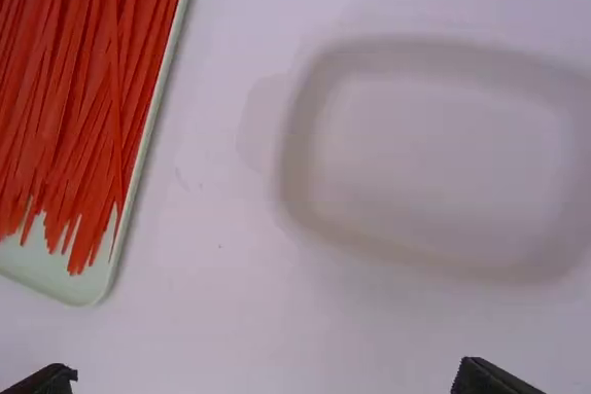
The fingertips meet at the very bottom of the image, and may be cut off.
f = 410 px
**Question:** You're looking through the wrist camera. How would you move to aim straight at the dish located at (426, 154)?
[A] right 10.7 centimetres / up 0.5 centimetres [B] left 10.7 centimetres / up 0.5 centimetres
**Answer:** A

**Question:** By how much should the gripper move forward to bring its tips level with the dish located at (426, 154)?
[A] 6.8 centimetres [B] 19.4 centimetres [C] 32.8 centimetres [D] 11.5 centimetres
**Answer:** B

